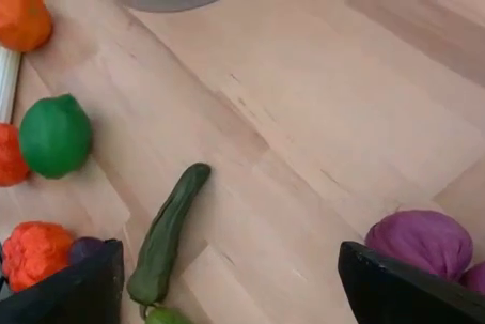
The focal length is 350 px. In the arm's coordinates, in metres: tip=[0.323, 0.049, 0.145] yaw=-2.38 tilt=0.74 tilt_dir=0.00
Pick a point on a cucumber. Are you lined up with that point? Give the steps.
Cucumber: pixel (149, 281)
Where the gripper would land if it went straight down: (344, 246)
Offset right in the image: about -0.147 m
Offset up in the image: about -0.031 m
Image right, in the arm's axes = (cos(yaw), sin(yaw)) = (cos(-2.38), sin(-2.38)) = (-0.724, -0.690)
Image up, in the arm's axes = (-sin(yaw), cos(yaw)) = (0.690, -0.724)
Move = offset right * image right + offset up * image up = -0.147 * (-0.724, -0.690) + (-0.031) * (0.690, -0.724) = (0.085, 0.124) m
Goal = tip + move = (0.323, 0.049) + (0.085, 0.124) = (0.408, 0.173) m
Distance to move = sqrt(0.085^2 + 0.124^2) = 0.150 m
Lined up (within 0.02 m)? 0.150 >= 0.02, so no
